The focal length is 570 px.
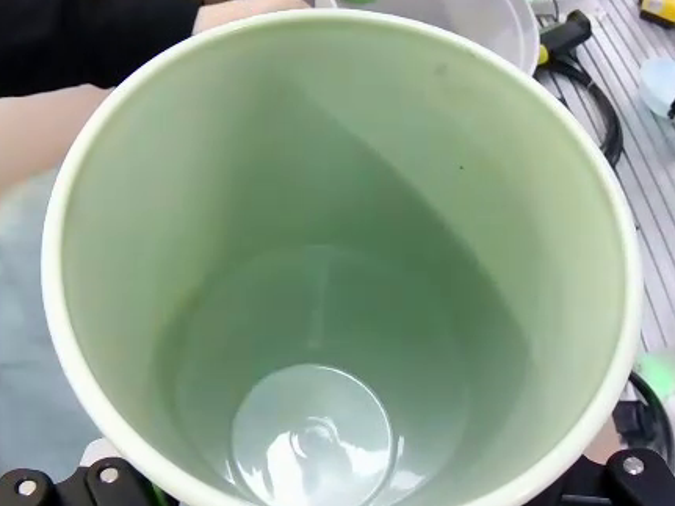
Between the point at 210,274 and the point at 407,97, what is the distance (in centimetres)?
6.2

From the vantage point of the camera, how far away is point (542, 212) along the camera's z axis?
0.350 feet

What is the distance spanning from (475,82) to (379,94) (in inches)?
0.81

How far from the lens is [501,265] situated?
0.403ft

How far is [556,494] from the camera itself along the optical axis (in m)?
0.087

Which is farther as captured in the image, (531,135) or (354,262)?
(354,262)

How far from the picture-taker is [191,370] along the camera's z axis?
140 millimetres

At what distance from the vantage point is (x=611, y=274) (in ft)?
0.280

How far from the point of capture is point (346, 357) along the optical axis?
179mm

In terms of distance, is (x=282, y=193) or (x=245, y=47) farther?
(x=282, y=193)

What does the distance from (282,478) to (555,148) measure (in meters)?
0.126

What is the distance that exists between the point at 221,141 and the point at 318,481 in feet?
0.354

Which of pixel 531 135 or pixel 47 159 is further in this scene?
pixel 47 159

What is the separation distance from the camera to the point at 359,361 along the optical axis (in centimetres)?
17.8

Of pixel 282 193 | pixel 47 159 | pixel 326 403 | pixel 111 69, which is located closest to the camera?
pixel 282 193

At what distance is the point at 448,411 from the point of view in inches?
6.01

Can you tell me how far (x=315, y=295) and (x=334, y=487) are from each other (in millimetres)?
61

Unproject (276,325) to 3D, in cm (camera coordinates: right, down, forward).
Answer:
(-1.8, 2.1, 16.5)

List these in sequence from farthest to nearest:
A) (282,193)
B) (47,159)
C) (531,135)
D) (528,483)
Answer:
(47,159) > (282,193) > (531,135) > (528,483)

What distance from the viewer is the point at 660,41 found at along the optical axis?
86.2cm

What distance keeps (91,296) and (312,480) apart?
0.350 ft

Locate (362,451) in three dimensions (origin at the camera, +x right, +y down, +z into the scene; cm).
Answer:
(0.7, 6.2, 17.1)

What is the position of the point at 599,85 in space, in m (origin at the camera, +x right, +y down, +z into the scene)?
(0.410, -0.261, 0.802)
